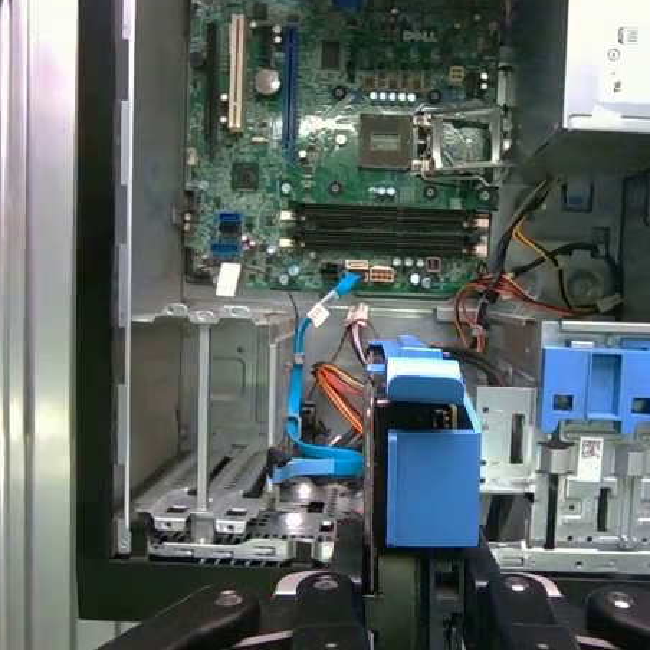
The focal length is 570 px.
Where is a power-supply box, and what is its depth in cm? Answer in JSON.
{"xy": [632, 52], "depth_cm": 30.5}
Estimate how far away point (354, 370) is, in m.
0.46
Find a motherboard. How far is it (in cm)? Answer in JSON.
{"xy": [344, 130], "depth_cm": 44.3}
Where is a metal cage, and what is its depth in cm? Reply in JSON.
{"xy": [603, 491], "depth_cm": 31.5}
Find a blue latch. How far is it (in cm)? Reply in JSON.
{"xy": [617, 383], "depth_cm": 30.3}
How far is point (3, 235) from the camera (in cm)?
46.9
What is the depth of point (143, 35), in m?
0.36
